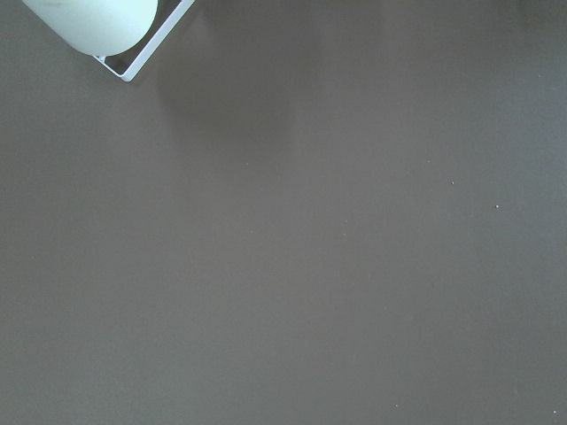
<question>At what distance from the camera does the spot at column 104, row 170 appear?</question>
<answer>Its depth is about 35.4 cm.</answer>
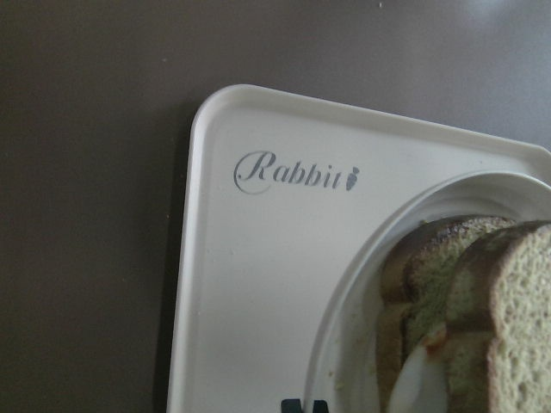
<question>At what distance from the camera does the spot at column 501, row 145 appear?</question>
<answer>Its depth is about 31.9 cm.</answer>
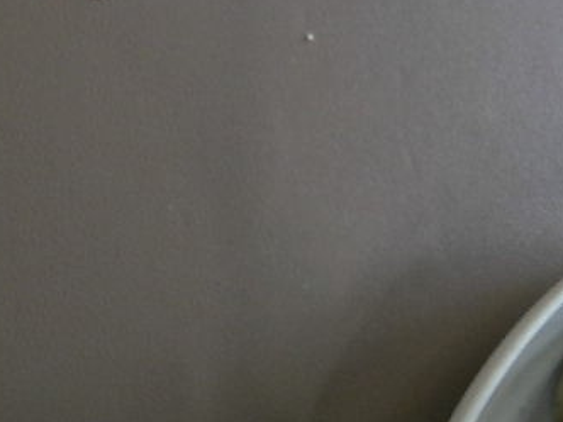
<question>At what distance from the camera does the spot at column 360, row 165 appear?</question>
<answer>Its depth is about 16.7 cm.</answer>
